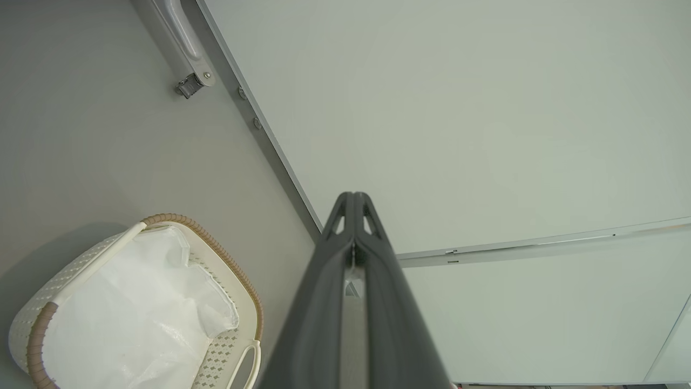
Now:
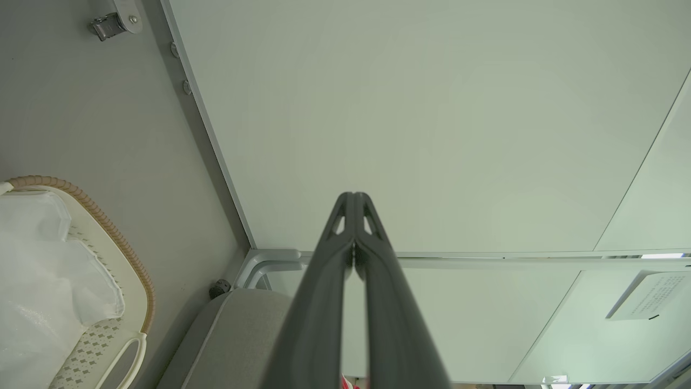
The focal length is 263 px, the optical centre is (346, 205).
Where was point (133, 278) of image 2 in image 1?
[242, 292]
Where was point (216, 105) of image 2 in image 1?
[284, 131]
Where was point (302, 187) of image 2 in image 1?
[372, 191]
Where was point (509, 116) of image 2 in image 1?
[590, 68]
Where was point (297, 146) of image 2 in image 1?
[361, 153]
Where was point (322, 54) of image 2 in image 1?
[370, 59]
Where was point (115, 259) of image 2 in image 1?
[227, 277]
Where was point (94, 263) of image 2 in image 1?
[211, 283]
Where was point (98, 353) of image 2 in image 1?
[223, 361]
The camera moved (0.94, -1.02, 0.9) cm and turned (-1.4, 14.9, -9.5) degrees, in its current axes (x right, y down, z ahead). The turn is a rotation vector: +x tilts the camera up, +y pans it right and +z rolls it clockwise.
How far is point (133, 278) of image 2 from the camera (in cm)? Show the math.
In image 1: (242, 292)
Lens distortion: too large to triangulate
Depth by eye ≈ 38.2 cm
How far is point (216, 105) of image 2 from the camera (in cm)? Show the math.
In image 1: (284, 131)
Lens distortion: small
Without the rotation = (284, 131) rotated by (1.4, -14.9, 9.5) degrees = (220, 100)
Shift in y = 100 - 105 = -5 px, too small to triangulate
Depth by eye ≈ 64.2 cm
